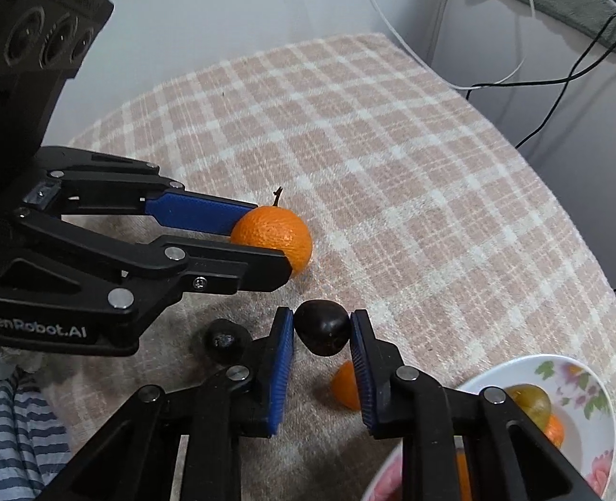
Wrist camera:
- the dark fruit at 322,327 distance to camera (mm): 114
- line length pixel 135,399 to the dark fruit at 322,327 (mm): 74
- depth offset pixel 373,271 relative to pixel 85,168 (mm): 54
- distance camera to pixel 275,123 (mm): 220
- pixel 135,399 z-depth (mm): 64
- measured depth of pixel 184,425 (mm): 65
